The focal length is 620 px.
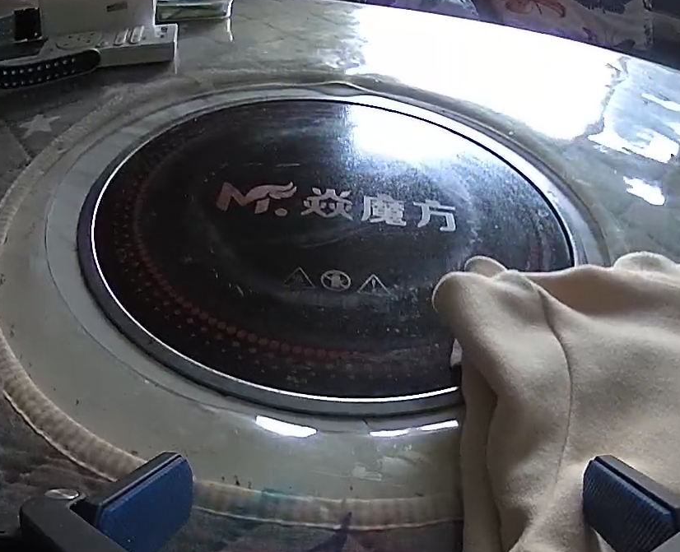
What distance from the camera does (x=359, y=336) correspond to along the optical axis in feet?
0.74

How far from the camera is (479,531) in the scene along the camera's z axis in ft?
0.51

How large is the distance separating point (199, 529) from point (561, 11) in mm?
1952

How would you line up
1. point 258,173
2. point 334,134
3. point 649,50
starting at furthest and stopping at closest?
point 649,50
point 334,134
point 258,173

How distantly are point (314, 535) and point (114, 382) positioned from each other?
0.09 m

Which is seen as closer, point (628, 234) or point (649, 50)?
point (628, 234)

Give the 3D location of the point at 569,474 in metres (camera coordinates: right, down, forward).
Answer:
(0.064, 0.055, 0.156)

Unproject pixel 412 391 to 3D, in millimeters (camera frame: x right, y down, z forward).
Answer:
(25, 40, 209)

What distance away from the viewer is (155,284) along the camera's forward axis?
0.776 ft

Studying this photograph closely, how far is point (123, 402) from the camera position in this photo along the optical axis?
0.624ft

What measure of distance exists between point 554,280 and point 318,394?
3.87 inches

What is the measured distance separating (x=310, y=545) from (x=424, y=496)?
0.04m

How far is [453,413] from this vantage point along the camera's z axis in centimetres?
20.3

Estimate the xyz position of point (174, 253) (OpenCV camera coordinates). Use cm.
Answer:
(-7.0, -1.0, 25.2)

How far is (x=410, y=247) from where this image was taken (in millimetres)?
271

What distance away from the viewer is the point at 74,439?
0.17 m

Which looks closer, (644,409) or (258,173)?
(644,409)

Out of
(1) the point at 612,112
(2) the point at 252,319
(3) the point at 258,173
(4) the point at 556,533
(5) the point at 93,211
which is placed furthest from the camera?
(1) the point at 612,112

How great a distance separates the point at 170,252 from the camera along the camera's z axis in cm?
25.1

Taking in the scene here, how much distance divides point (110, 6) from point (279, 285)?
28.6cm

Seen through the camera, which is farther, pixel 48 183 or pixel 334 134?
pixel 334 134

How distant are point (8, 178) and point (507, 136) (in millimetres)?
290

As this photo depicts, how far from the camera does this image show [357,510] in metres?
0.17
